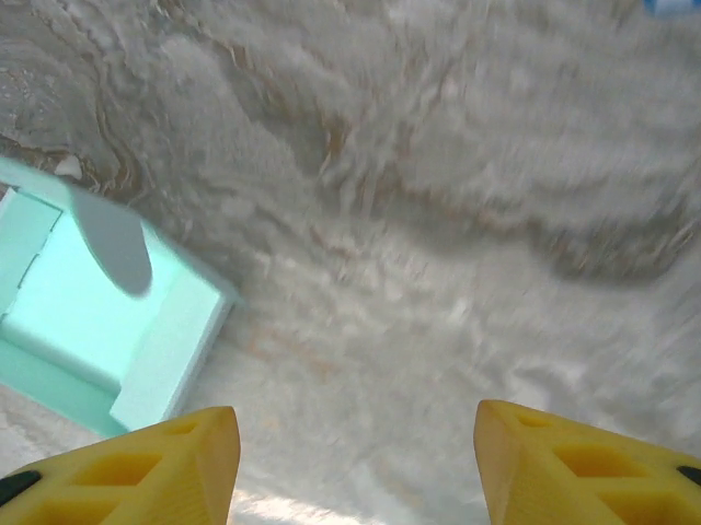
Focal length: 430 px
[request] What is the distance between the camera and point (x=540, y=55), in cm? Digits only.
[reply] 31.5
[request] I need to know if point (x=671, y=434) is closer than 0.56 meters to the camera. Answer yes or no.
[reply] yes
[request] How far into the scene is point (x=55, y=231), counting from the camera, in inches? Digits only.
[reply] 12.0
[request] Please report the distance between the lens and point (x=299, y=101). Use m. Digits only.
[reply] 0.318
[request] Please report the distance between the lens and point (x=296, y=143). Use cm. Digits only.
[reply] 31.2
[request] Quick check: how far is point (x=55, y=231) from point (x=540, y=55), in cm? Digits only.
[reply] 37.7
